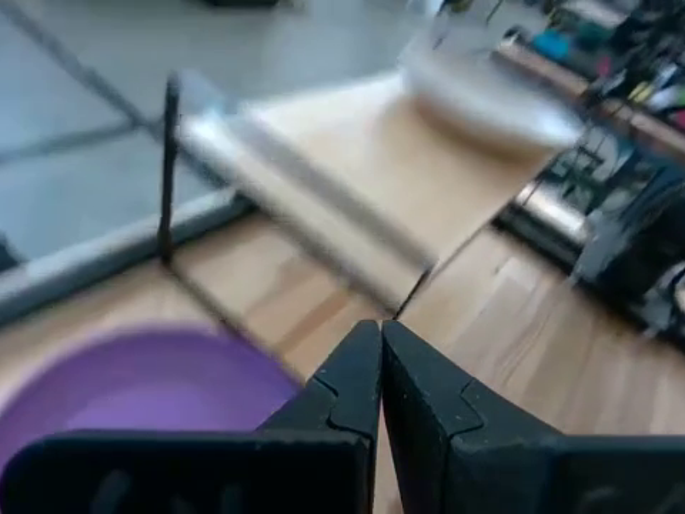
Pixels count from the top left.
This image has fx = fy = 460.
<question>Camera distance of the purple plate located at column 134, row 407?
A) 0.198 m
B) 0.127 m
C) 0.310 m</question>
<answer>C) 0.310 m</answer>
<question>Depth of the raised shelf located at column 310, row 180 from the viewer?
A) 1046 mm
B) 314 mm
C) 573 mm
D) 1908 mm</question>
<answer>B) 314 mm</answer>
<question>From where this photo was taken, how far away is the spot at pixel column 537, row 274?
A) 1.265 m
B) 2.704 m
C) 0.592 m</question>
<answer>C) 0.592 m</answer>
